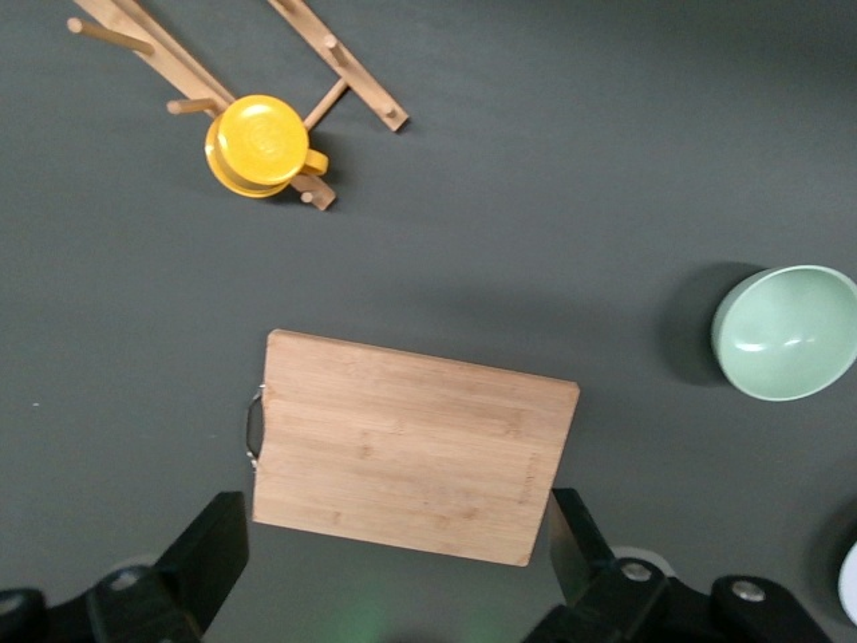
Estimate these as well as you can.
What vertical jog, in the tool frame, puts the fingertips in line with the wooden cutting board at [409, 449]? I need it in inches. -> You'd move 4.3 inches down.
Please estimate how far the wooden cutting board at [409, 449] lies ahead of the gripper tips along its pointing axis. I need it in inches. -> 15.8 inches or so.
